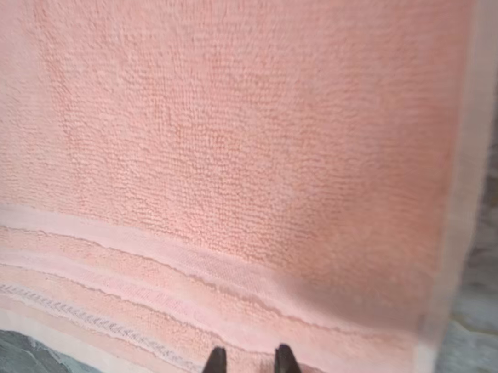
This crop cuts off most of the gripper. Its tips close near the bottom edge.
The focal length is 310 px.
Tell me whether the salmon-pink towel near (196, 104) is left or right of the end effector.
left
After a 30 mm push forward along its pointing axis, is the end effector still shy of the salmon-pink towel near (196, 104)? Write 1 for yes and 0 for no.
1
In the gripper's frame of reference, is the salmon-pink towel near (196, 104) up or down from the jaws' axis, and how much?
61 mm up
